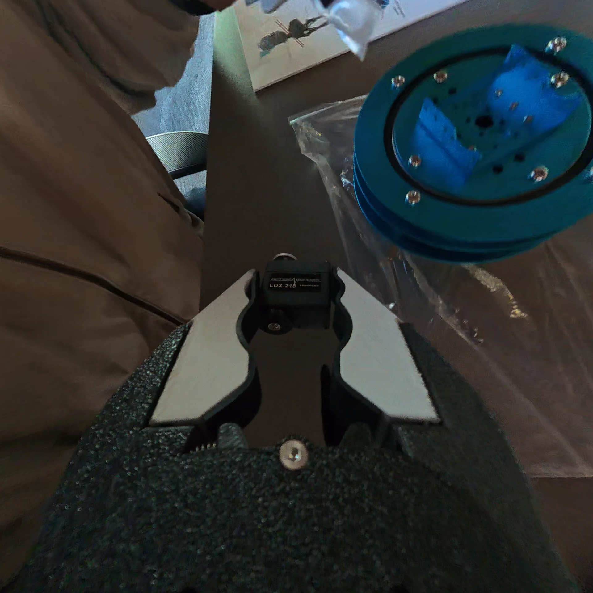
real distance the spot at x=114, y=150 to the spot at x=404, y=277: 317 millimetres
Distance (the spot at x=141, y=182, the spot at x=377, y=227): 279 millimetres
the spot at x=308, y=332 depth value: 191 millimetres
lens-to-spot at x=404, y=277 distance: 182 millimetres
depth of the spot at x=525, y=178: 109 millimetres
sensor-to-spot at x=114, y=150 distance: 264 millimetres
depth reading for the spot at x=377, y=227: 150 millimetres
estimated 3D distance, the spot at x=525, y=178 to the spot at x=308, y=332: 146 millimetres
